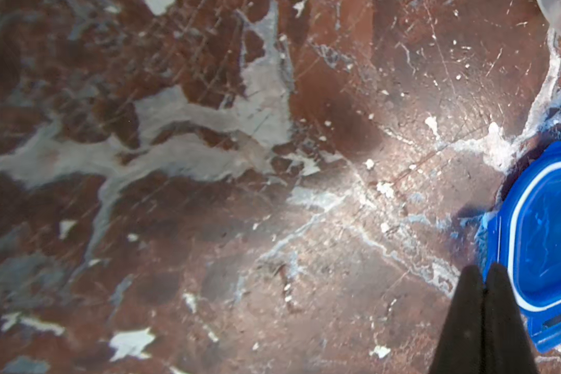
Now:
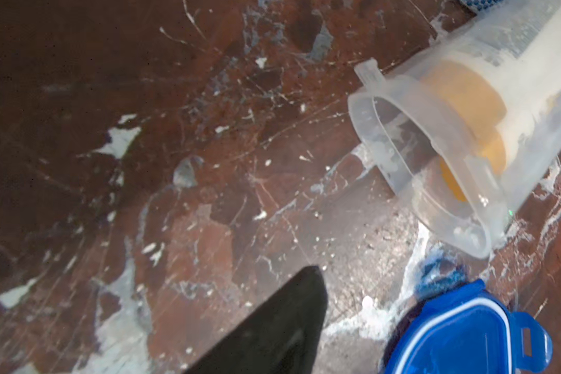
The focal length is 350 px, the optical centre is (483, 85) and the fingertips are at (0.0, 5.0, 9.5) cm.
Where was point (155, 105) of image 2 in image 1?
out of view
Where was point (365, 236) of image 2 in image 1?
[499, 56]
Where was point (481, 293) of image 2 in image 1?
out of view
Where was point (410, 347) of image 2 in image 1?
[532, 185]
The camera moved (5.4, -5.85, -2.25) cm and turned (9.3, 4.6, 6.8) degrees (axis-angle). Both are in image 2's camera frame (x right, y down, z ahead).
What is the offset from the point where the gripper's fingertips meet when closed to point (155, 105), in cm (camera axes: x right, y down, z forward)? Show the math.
Match in image 1: out of view, so can't triangulate
Estimated depth ≈ 13.3 cm
Right of the camera = (x - centre x) × depth / focal length = (155 - 483) × 13.3 / 350 = -12.5 cm
Down from the camera = (y - centre y) × depth / focal length = (105 - 85) × 13.3 / 350 = 0.8 cm
From the fingertips = (right, down, depth) - fingertips = (-12.5, 0.8, 13.3) - (0.0, 5.0, 9.5) = (-12.5, -4.2, 3.8) cm
Between the fingers? no
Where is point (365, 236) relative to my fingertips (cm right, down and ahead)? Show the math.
Match in image 1: (499, 56)
Lens distortion: small, but non-square pixels can throw off triangulation
Estimated depth ≈ 17.6 cm
Right of the camera ≈ -5.9 cm
Down from the camera ≈ 7.1 cm
From the fingertips = (right, down, depth) - fingertips = (-5.9, 7.1, 17.6) - (0.0, 5.0, 9.5) = (-5.9, 2.1, 8.1) cm
Between the fingers? no
